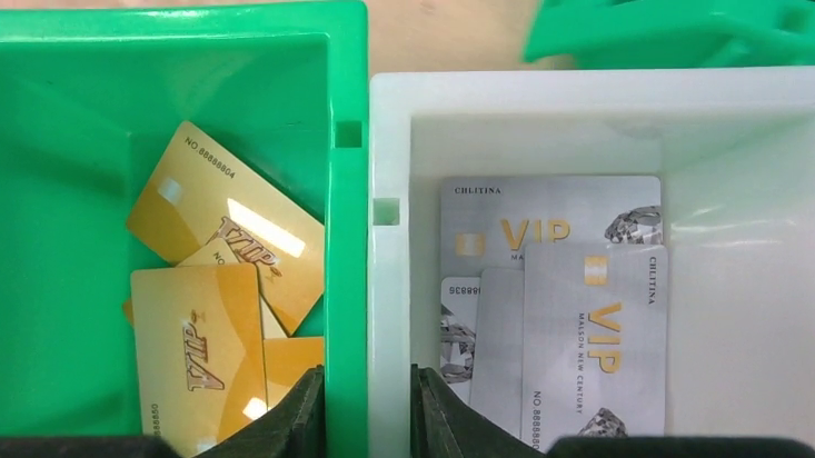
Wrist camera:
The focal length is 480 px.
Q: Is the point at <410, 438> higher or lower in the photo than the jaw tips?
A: lower
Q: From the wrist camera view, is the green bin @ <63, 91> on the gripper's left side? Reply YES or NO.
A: YES
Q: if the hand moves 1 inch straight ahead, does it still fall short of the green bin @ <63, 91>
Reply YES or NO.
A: YES
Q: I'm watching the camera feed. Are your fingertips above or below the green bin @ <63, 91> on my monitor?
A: below
